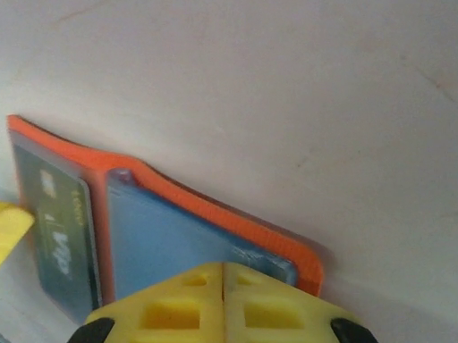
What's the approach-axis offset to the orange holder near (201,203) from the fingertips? Approx. 0.019 meters.
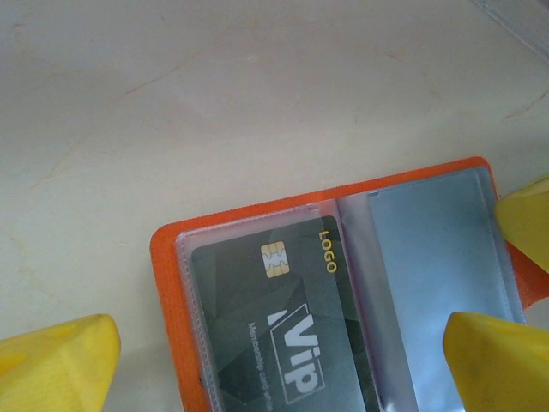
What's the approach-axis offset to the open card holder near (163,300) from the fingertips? Approx. 0.014 meters.
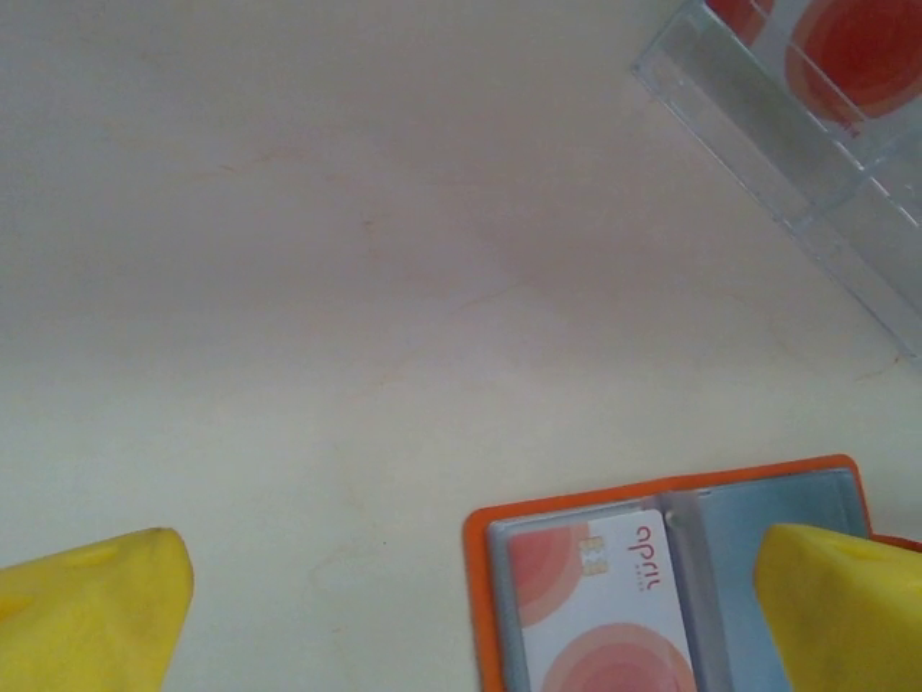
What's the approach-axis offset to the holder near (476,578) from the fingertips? Approx. 0.063 meters.
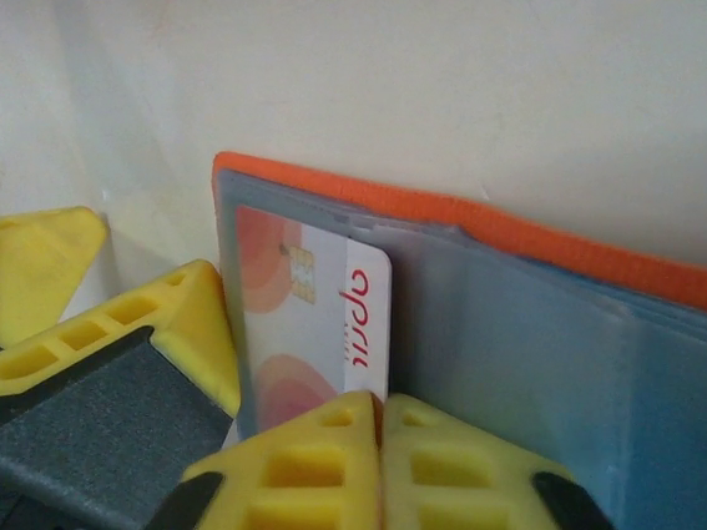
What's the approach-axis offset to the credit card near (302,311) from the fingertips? Approx. 0.020 meters.
